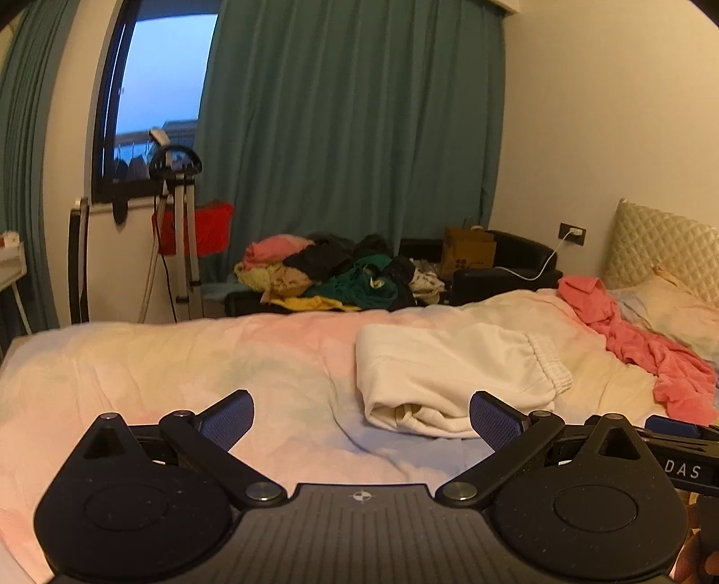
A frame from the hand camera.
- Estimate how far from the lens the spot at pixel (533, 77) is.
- 58.1 inches
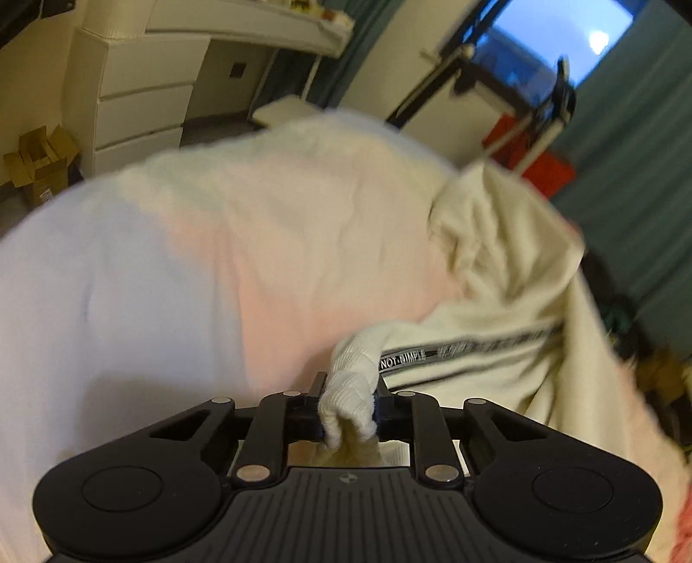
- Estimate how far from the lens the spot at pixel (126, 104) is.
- 25.6 inches
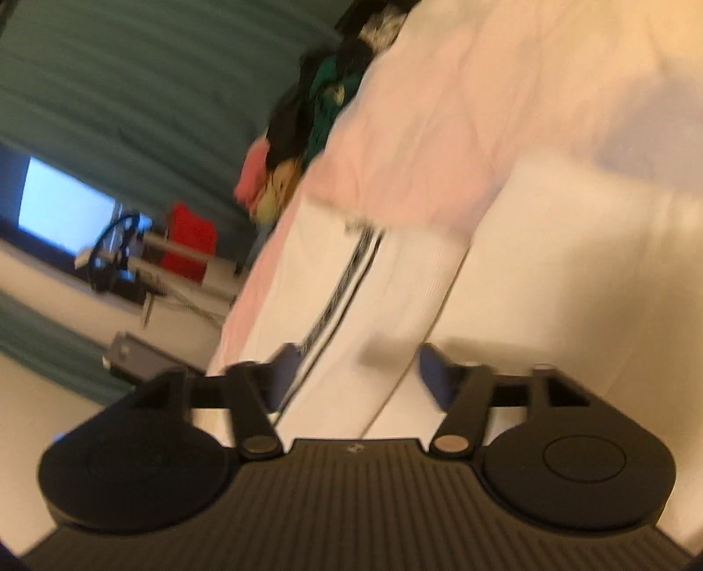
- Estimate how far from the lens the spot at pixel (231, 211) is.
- 55.0 inches
